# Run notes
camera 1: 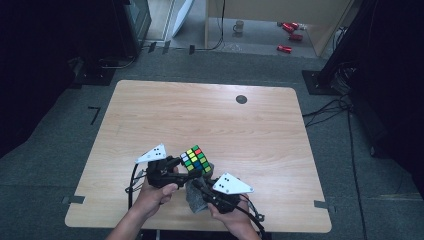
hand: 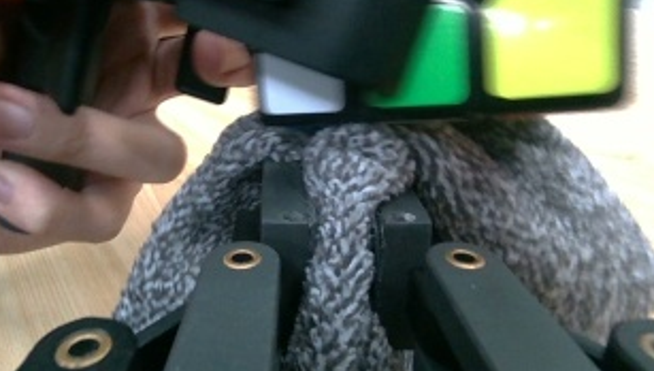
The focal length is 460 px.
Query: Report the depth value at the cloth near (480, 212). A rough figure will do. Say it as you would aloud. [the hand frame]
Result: nine centimetres
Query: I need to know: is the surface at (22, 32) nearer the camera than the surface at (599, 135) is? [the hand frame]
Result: yes
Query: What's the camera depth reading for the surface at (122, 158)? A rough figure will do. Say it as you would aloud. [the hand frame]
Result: thirteen centimetres
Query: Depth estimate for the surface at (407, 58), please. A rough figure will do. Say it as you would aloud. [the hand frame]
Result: seven centimetres
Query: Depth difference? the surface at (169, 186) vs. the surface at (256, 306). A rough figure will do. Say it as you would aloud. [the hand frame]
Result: twenty-three centimetres
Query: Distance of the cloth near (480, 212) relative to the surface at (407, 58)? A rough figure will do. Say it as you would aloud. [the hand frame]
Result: four centimetres
